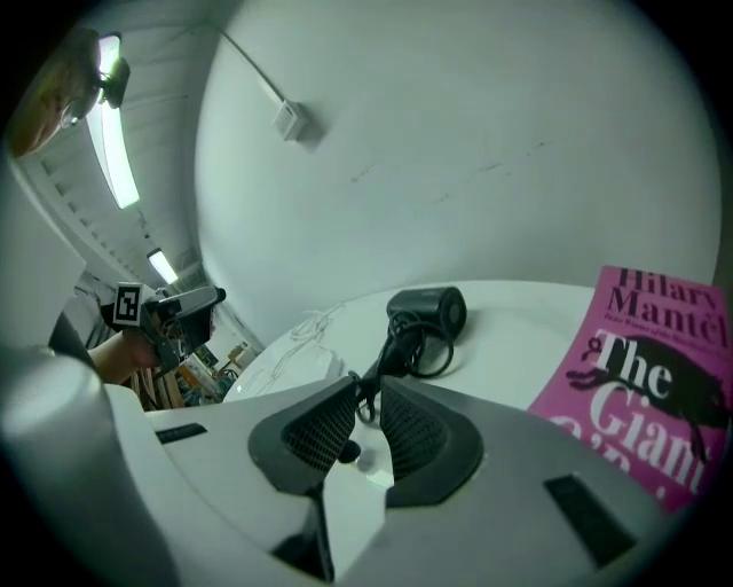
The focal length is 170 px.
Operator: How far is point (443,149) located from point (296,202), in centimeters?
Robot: 48.0 cm
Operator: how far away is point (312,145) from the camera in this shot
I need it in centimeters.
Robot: 38.4 cm
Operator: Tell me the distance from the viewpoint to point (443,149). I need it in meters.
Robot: 0.265 m
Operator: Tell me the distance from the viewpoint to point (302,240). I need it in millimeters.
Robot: 630 mm
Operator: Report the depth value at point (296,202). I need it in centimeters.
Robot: 53.5 cm
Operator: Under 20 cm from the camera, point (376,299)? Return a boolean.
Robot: False
